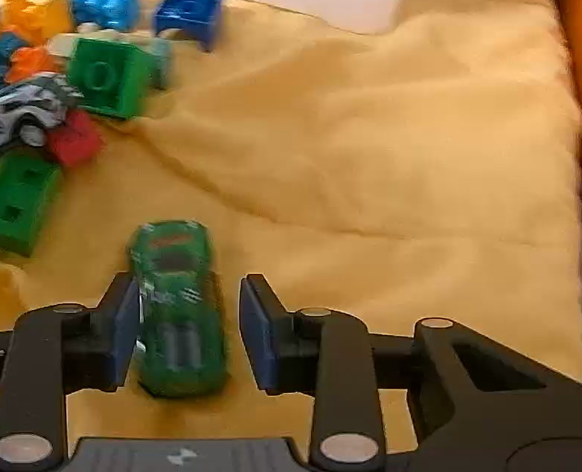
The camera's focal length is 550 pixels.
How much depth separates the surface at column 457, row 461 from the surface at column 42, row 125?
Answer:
12.1 cm more distance.
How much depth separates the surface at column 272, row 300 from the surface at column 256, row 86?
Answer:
12.0 cm more distance.
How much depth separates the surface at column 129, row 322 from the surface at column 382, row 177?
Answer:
10.5 cm more distance.
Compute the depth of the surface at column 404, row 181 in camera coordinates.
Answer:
Maybe 21.8 cm.
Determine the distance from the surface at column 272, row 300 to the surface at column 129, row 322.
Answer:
Roughly 3.1 cm in a straight line.
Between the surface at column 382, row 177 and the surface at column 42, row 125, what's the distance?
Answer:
Estimated: 13.0 cm.
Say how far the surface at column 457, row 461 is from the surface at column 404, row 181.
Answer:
16.8 cm or so.
